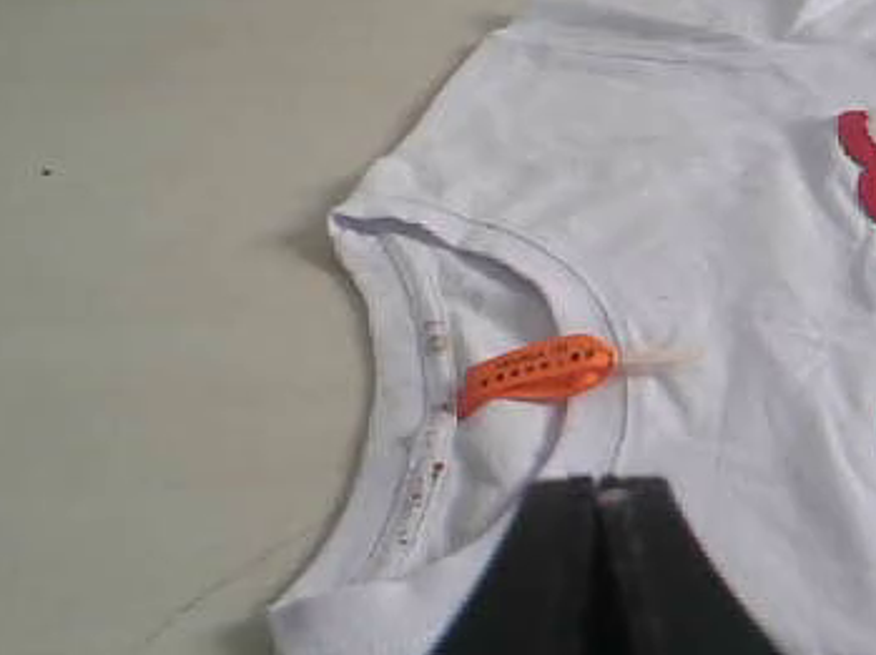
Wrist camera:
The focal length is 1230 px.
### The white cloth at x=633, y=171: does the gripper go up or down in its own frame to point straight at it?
down

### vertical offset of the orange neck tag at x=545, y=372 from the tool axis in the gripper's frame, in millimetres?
down by 96 mm

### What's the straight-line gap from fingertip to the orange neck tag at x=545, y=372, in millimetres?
253 mm

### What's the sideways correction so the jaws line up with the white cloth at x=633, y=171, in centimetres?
right by 1.8 cm

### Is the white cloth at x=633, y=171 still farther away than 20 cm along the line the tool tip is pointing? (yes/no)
yes

